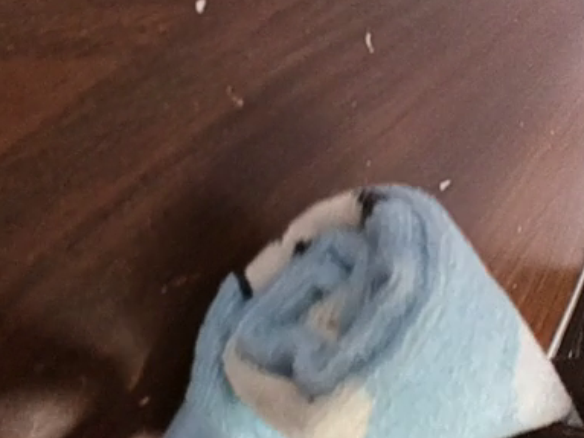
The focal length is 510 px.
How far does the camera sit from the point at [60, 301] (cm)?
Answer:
9.4
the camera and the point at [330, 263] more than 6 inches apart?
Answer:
no
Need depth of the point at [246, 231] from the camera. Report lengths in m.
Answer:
0.128
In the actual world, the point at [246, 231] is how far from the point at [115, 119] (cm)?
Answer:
4.4
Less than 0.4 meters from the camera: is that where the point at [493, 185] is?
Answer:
yes
